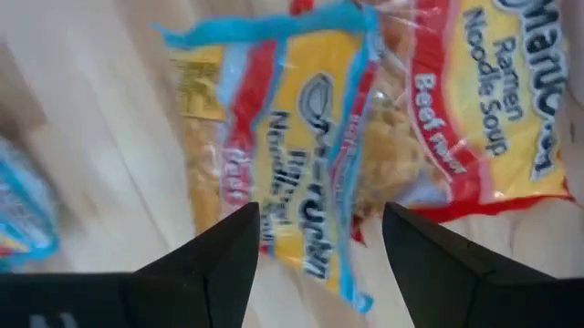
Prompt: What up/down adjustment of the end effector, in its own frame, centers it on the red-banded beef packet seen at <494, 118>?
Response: Shift 29 mm up.

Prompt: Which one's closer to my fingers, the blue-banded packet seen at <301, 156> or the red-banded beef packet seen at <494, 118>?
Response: Go with the blue-banded packet.

